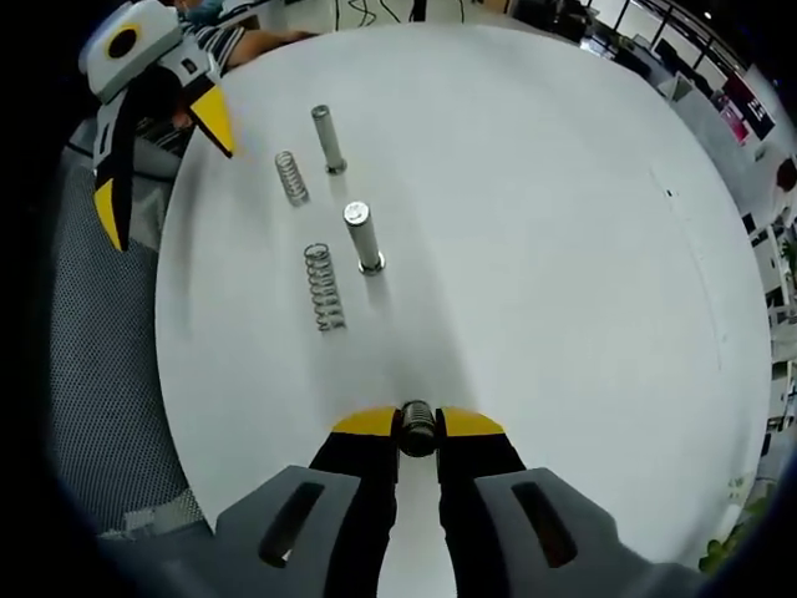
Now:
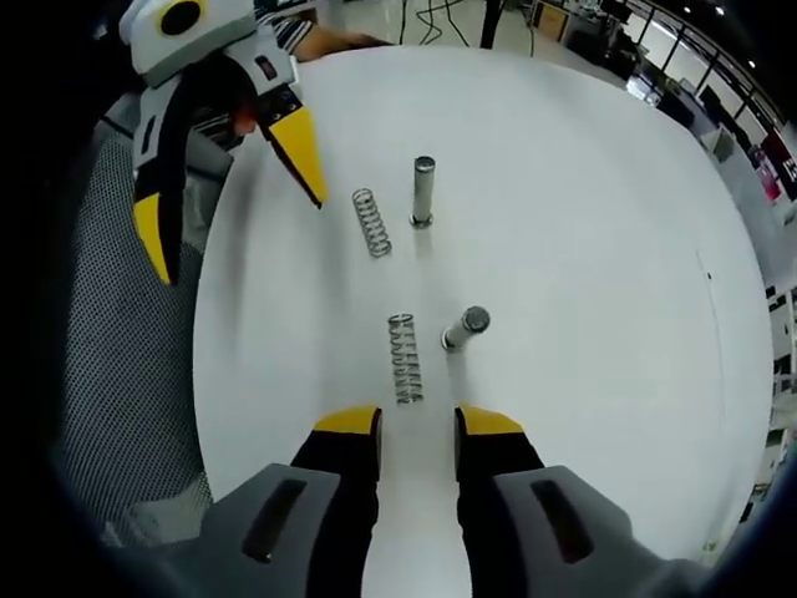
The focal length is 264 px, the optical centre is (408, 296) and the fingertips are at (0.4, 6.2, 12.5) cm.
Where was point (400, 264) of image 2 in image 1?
[316, 207]
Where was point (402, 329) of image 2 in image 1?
[319, 261]
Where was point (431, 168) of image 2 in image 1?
[326, 113]
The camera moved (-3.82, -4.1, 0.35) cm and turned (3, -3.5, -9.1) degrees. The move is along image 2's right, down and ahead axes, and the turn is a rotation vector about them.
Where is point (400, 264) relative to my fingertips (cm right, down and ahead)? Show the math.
In image 1: (316, 207)
Lens distortion: too large to triangulate
Depth ≈ 17.5 cm
Right of the camera = (x - centre x) * depth / focal length = (400 - 408) * 17.5 / 264 = -0.5 cm
Down from the camera = (y - centre y) * depth / focal length = (264 - 296) * 17.5 / 264 = -2.1 cm
From the fingertips = (right, down, depth) - fingertips = (-0.5, -2.1, 17.5) - (0.4, 6.2, 12.5) = (-0.9, -8.3, 5.0) cm
If I closed now, would that point be between the fingertips? no
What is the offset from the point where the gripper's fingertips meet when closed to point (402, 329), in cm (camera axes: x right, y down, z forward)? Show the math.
In image 1: (319, 261)
Lens distortion: small
With the camera's turn undone = (319, 261) rotated by (-3, 3.5, 9.1) degrees = (342, 263)
Parallax in y = 263 - 329 = -66 px
Pixels from centre = 263 - 296 = -33 px
Depth = (focal length * move down - pixels from centre * move ahead) / parallax = (264 * (-4.1) - (-33) * 0.35) / (-66) = (-1082.4 - (-11.55)) / (-66) = -1070.85 / (-66) = 16.2 cm
Right of the camera = (x - centre x) * depth / focal length = (402 - 408) * 16.2 / 264 = -0.4 cm
Down from the camera = (y - centre y) * depth / focal length = (329 - 296) * 16.2 / 264 = 2.0 cm
From the fingertips = (right, down, depth) - fingertips = (-0.4, 2.0, 16.2) - (0.4, 6.2, 12.5) = (-0.8, -4.2, 3.7) cm
If I closed now, would that point be between the fingertips? no
